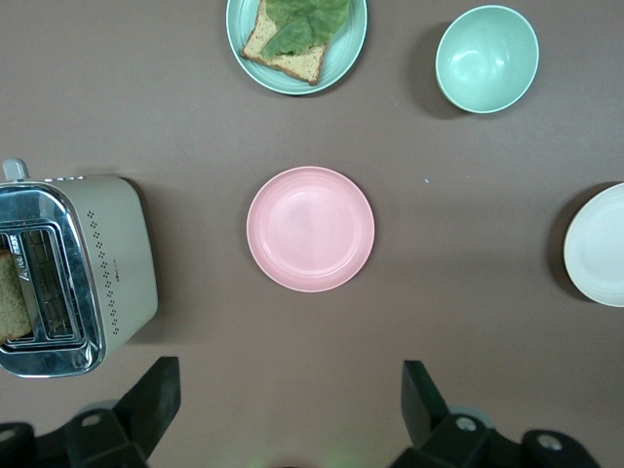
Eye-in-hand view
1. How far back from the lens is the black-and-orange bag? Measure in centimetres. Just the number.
Not in frame.
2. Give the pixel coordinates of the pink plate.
(x=309, y=228)
